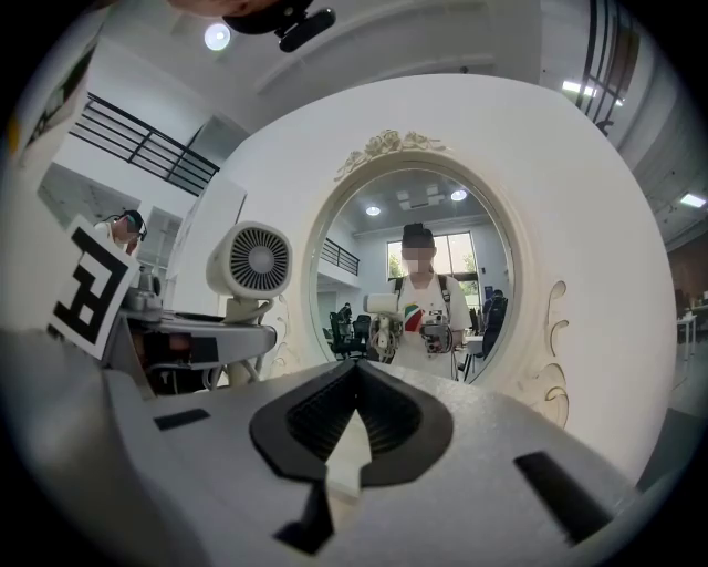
i need the depth for pixel (293, 294)
Tell me briefly.
=> Somewhere near 40.4 cm.
Checking: how far is pixel (217, 184) from my camera right now? Tell me briefly.
=> The camera is 77.2 cm from pixel (217, 184).
Seen from the camera, which is farther off, pixel (220, 206) or pixel (334, 325)? Tell me briefly.
=> That would be pixel (220, 206).
If you stretched a string from pixel (220, 206) straight to pixel (217, 184), how long would it be? Tell me briefly.
=> roughly 15.3 cm
